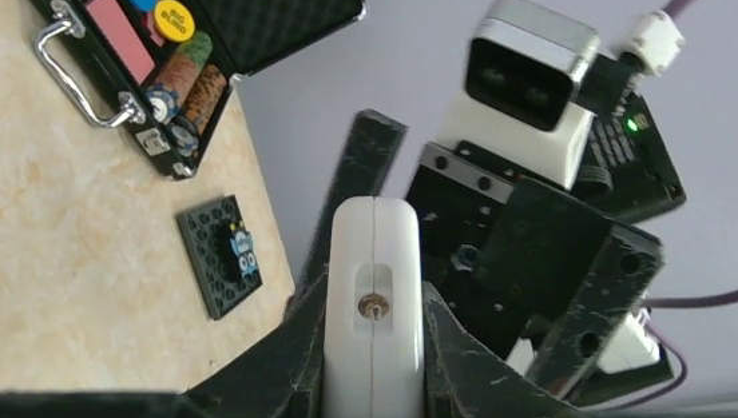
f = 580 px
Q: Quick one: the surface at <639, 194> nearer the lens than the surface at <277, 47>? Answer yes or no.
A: yes
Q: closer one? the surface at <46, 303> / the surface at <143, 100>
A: surface at <46, 303>
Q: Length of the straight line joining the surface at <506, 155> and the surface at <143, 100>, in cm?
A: 44.1
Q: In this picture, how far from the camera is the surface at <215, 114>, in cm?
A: 72.2
